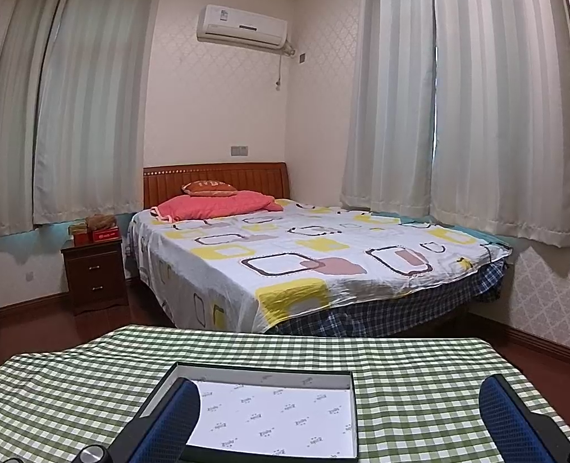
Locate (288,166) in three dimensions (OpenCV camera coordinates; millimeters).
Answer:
(23, -643, 3358)

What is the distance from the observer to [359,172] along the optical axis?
245.1 cm

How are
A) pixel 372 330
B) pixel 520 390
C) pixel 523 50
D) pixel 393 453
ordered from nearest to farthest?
1. pixel 393 453
2. pixel 520 390
3. pixel 372 330
4. pixel 523 50

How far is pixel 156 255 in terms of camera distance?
1757mm

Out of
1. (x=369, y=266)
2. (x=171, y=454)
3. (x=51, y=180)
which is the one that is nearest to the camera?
(x=171, y=454)

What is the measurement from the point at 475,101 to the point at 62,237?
2944 millimetres

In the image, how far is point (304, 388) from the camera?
0.56 m

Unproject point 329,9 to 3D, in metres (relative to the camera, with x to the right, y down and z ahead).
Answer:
(0.316, -2.087, 2.711)

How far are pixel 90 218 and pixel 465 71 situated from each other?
2658 mm

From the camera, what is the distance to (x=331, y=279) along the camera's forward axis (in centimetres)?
97.9

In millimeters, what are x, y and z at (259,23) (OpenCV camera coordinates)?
(-319, -1982, 2855)

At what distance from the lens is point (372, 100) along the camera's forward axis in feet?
7.56

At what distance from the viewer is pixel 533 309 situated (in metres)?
1.47

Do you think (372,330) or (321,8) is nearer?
(372,330)

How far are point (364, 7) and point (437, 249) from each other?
1937 mm

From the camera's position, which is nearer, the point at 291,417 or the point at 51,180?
the point at 291,417

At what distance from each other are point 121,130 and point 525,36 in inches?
108.16

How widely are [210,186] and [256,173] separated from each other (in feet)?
2.26

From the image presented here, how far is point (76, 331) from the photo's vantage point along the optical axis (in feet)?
6.17

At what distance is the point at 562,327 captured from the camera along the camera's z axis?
4.319 feet

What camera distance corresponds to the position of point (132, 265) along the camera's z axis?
8.503ft

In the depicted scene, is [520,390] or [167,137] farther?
[167,137]

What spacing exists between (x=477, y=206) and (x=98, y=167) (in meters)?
2.59
